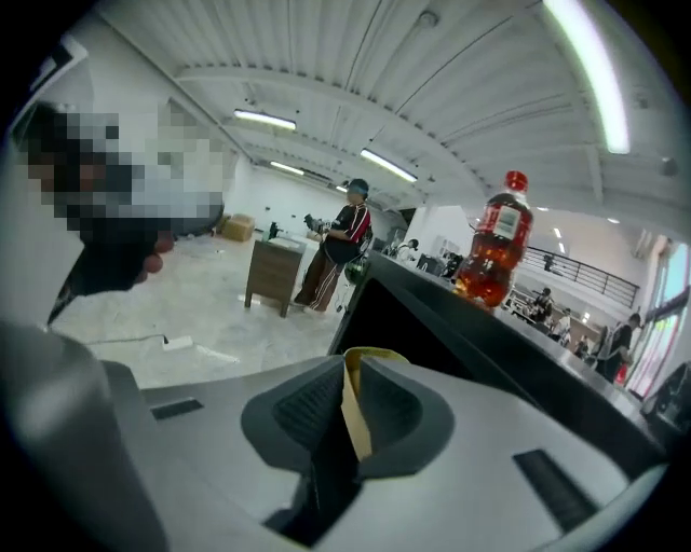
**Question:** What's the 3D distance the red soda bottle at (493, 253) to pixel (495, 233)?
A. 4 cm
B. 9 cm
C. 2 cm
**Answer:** C

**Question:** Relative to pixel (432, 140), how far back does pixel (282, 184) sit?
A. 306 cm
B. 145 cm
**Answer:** A

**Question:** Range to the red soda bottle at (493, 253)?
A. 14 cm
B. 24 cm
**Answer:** A

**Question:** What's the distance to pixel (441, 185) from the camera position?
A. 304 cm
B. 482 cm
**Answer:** A

